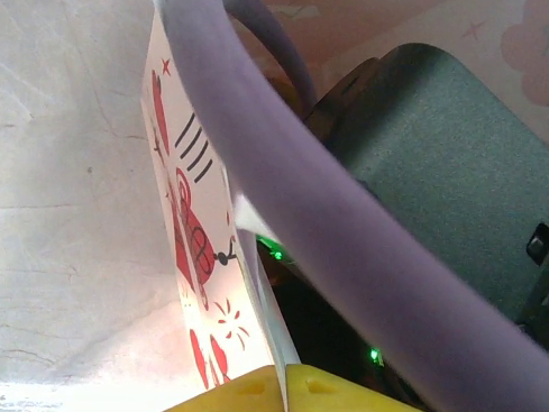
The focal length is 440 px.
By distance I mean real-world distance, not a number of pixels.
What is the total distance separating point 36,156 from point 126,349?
0.134 meters

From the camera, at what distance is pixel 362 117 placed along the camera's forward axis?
85 millimetres

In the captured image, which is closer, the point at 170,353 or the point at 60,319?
the point at 60,319

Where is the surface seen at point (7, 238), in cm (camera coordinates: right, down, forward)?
(-15.9, 1.9, 26.2)

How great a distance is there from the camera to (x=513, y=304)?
0.089m

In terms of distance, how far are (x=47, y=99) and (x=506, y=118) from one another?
0.265m

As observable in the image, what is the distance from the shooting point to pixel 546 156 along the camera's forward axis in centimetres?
9.2

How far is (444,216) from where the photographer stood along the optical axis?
0.084 metres

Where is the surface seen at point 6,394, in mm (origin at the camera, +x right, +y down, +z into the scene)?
(-161, 113, 260)

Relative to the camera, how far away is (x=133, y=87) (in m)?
0.293

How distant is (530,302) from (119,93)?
26.9 centimetres

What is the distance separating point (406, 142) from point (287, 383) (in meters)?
0.049

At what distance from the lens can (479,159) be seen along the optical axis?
8.7 centimetres

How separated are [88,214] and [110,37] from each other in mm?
115

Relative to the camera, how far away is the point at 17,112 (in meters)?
0.266

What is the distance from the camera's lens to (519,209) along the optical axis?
0.090 meters

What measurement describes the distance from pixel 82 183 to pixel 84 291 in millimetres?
68

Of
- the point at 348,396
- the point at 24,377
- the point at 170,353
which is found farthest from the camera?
the point at 170,353

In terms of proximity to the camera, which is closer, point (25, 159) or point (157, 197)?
point (25, 159)

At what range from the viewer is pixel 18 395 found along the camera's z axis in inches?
10.35

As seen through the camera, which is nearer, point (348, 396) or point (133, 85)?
point (348, 396)

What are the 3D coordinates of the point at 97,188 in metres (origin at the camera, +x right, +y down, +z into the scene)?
(-0.113, -0.011, 0.283)

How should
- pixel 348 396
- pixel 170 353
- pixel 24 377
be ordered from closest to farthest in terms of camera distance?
pixel 348 396, pixel 24 377, pixel 170 353
